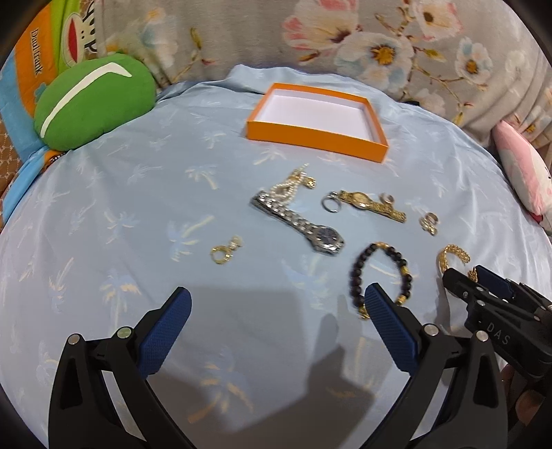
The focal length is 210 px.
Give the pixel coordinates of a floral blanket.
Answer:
[345, 38]

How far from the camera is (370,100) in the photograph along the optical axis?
400 mm

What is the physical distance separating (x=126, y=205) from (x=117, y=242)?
51 millimetres

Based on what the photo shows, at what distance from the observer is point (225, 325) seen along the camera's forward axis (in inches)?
4.85

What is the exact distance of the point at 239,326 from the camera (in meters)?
0.124

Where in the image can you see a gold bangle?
[452, 257]

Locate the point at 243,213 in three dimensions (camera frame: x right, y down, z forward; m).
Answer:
(-0.029, -0.009, 0.190)

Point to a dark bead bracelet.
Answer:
(380, 276)

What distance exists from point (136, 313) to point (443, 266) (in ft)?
0.890

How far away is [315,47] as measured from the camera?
1.249 feet

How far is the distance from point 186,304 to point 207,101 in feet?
1.447

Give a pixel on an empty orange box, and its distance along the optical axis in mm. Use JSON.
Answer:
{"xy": [312, 138], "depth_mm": 272}

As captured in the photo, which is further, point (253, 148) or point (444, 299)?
point (253, 148)

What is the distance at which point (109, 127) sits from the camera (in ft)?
1.085

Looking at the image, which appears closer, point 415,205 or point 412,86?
point 415,205

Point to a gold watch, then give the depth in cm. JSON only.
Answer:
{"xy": [371, 204], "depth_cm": 20.7}

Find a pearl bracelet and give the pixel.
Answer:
(292, 185)

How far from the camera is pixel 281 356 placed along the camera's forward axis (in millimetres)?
112

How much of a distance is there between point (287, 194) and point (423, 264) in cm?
15.0

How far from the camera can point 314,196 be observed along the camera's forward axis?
214 mm

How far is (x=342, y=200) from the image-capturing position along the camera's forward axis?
212 millimetres

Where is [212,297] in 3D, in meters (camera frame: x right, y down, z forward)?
(-0.044, 0.050, 0.135)

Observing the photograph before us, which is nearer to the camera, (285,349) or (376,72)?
(285,349)
